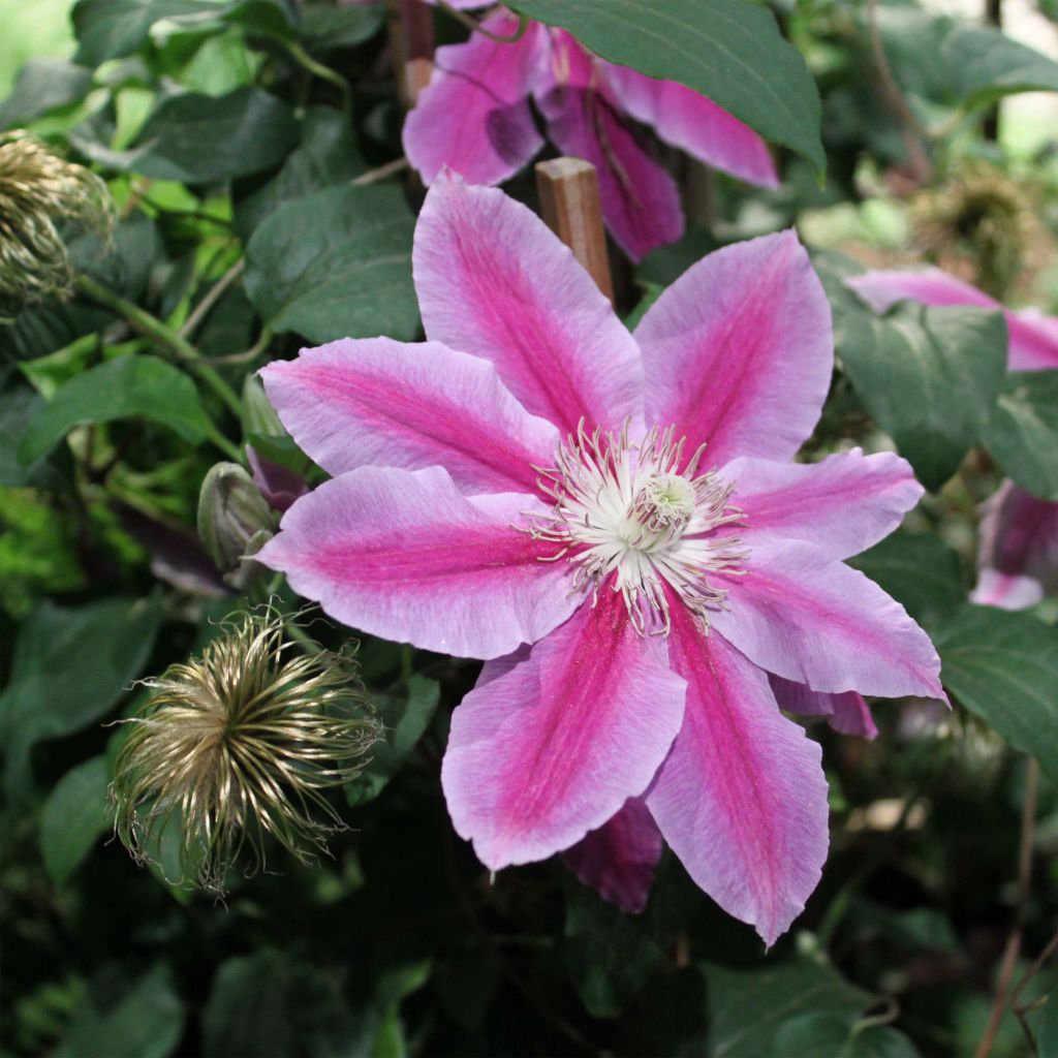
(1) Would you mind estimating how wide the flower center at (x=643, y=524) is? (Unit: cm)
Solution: 3.9
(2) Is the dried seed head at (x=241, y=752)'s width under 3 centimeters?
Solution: no
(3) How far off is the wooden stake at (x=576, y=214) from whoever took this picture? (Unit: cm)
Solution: 40.5
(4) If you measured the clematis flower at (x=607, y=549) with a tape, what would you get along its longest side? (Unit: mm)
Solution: 159
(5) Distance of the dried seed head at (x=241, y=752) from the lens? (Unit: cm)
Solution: 35.3
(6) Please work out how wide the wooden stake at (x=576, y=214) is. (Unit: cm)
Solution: 1.3
